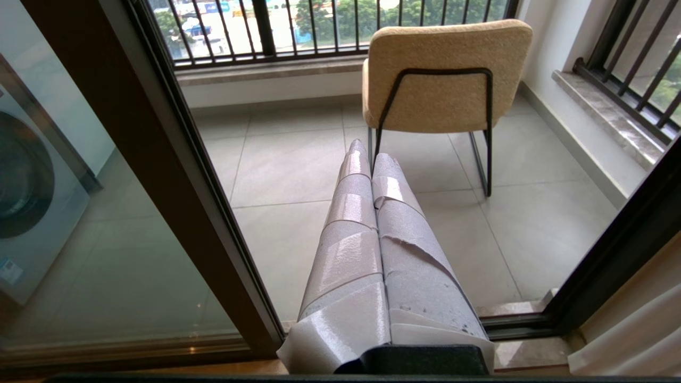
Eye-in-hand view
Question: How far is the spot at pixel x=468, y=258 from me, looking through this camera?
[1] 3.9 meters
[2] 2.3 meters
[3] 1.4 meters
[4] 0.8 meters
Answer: 3

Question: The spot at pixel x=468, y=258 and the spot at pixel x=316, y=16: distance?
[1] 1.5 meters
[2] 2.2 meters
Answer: 1

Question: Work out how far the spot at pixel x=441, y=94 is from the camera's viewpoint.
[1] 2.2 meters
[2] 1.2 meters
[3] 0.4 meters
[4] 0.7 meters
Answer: 2

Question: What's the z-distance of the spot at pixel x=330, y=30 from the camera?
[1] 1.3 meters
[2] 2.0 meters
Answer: 2

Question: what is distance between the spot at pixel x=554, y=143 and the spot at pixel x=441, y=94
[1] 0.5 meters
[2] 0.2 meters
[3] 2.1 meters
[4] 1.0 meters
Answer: 4

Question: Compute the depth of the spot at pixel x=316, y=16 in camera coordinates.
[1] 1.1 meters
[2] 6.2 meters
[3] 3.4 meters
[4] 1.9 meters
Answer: 4

